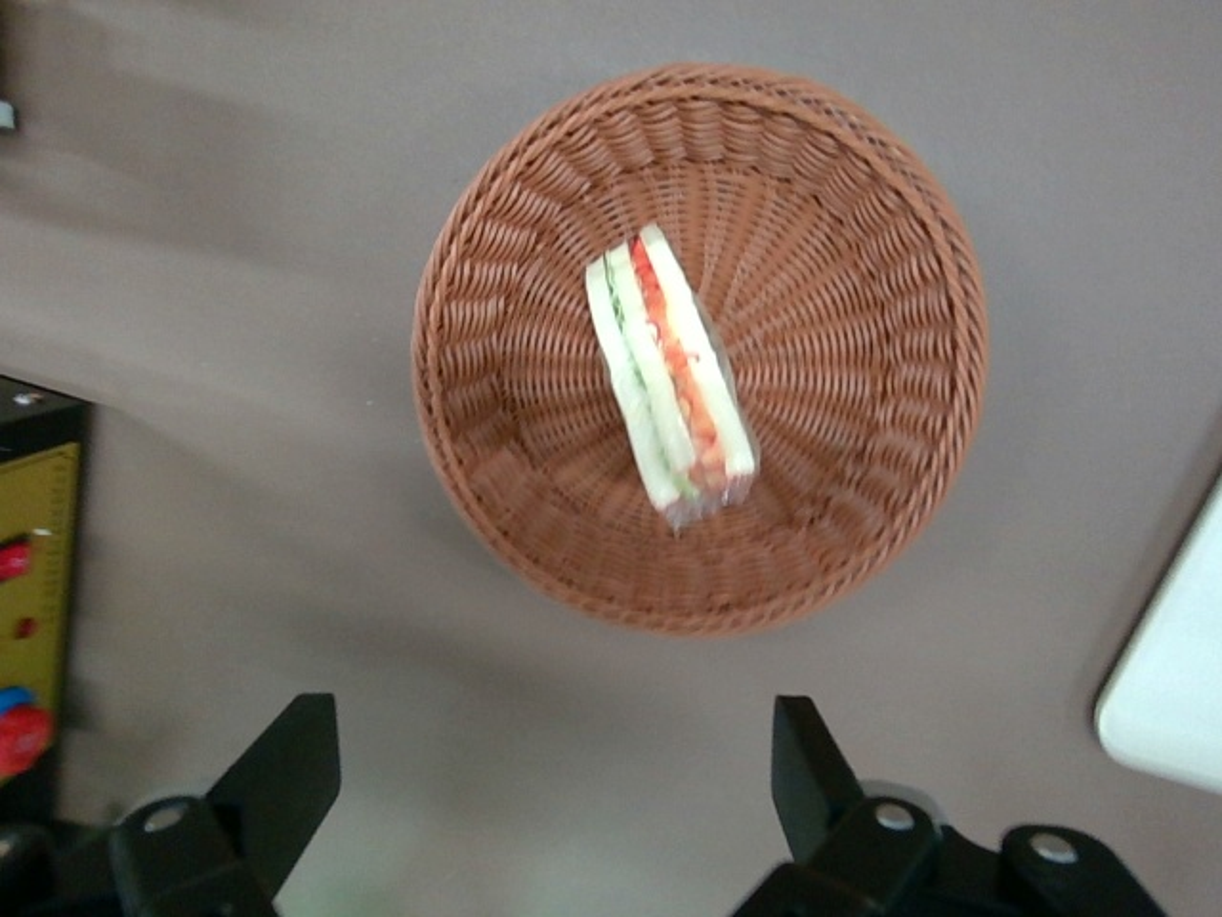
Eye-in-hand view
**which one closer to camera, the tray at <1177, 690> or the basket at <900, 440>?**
The basket is in front.

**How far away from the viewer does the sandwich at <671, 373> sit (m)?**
0.340 m from the camera.

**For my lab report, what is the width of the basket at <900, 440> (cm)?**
I'd say 28.9 cm.

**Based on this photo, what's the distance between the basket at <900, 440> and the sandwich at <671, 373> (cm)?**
Somewhere around 14.8 cm.

